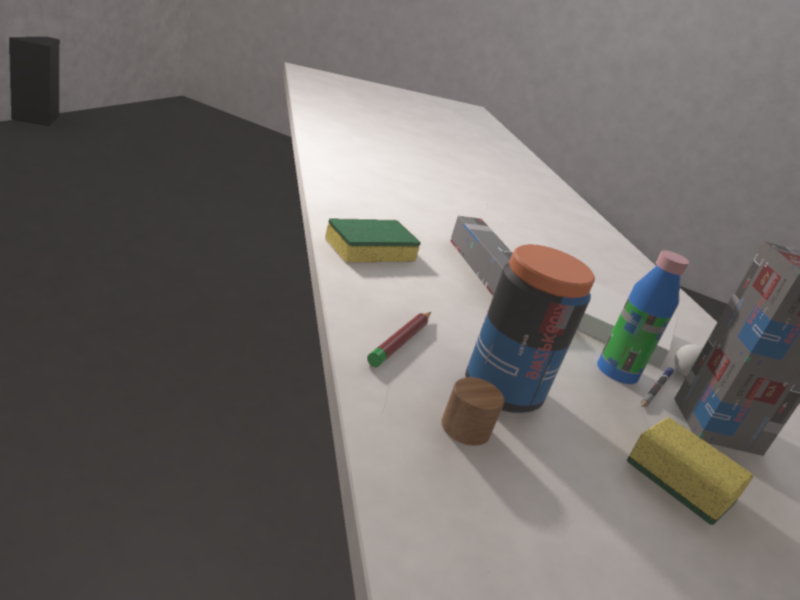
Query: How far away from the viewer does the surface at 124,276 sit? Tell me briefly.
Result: 2.185 m.
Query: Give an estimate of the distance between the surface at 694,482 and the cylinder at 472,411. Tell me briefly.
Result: They're about 0.205 m apart.
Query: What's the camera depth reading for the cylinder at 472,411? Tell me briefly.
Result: Close to 0.560 m.
